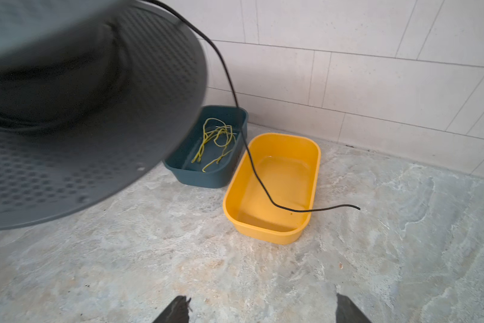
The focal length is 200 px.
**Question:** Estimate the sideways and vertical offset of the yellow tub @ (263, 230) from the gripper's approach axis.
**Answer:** 0.8 cm right, 12.0 cm down

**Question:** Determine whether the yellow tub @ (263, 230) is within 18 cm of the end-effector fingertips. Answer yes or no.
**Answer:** no

